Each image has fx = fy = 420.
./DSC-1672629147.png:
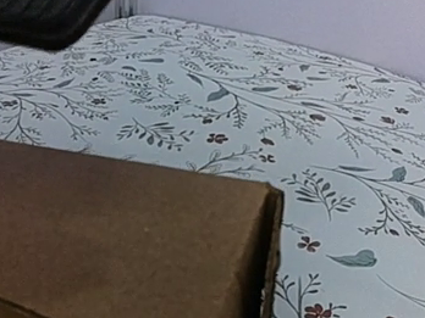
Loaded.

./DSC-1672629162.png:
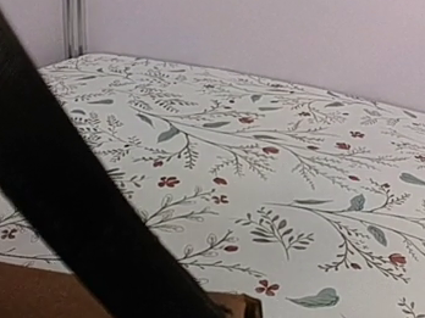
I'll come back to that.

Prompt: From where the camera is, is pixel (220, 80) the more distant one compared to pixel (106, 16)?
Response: nope

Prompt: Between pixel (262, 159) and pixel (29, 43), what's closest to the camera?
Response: pixel (262, 159)

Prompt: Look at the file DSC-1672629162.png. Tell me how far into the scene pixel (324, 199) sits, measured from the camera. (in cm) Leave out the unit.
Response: 30.0

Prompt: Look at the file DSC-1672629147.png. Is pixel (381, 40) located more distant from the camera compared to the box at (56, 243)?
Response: yep

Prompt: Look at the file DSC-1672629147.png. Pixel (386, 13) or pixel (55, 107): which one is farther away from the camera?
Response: pixel (386, 13)

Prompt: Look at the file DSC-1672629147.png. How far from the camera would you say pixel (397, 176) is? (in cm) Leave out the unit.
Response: 29.1

